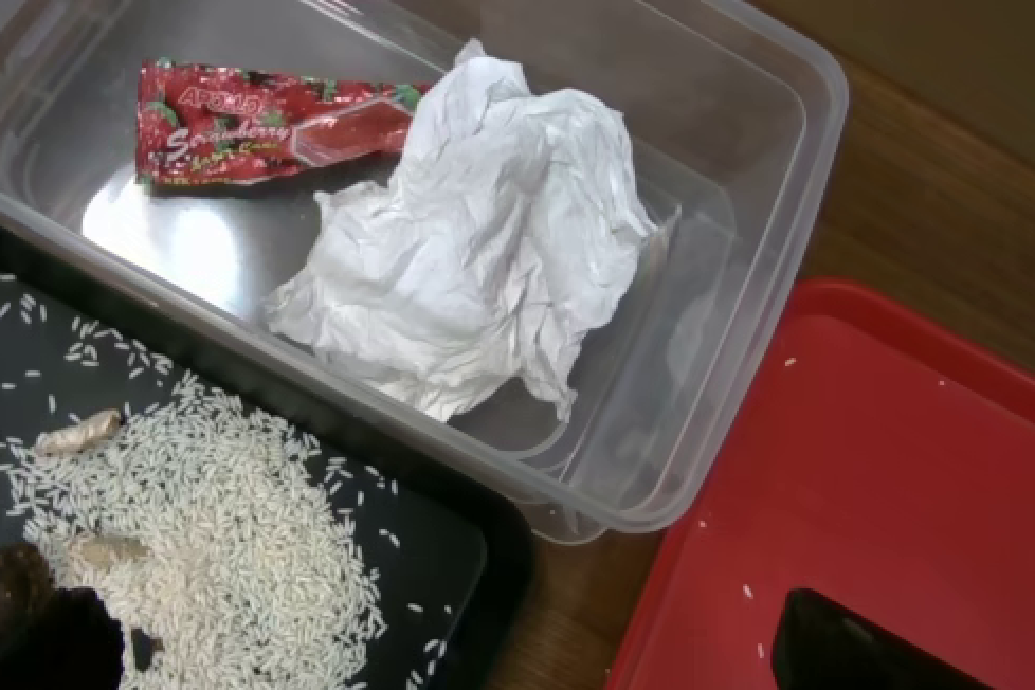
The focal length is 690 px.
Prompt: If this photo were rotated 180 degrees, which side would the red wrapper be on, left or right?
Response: Right

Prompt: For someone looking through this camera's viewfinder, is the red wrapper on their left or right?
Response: Left

